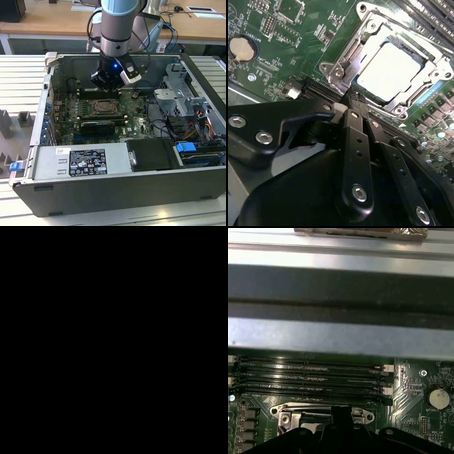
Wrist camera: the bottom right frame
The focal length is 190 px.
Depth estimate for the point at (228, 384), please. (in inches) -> Maybe 7 inches.
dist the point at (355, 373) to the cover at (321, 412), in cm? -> 5 centimeters or so.
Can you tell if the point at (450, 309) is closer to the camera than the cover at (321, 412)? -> yes
